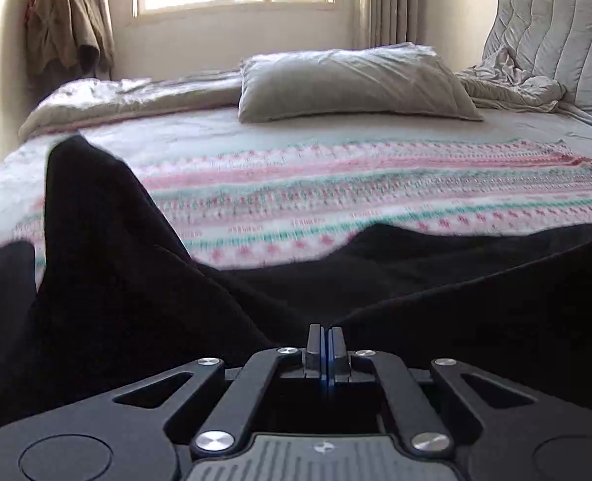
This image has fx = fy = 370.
what's the real distance the jacket at (64, 22) to the grey pillow at (354, 81)
In mm, please. Reply in plain English.
Answer:
I get 1880 millimetres.
Depth of the jacket at (64, 22) from the viewer in mm? Reply in plain English.
Answer:
Looks like 1540 millimetres.
Seen from the camera, which is farther off, the surface at (505, 462) or the grey pillow at (354, 81)? Reply in plain English.
Answer:
It would be the grey pillow at (354, 81).
How far away from the viewer does the surface at (246, 123) sit in mm? Reply in plain English.
Answer:
Somewhere near 833 millimetres.
Check whether the distance from the camera to the surface at (173, 161) is below 1000 millimetres.
Answer:
yes
Depth to the rumpled duvet at (128, 96), please. In mm, please. Reply in plain English.
Answer:
1058 millimetres or so.
Determine whether the surface at (367, 112) or the surface at (330, 32) is closer to the camera. Reply in plain English.
Answer:
The surface at (367, 112) is in front.
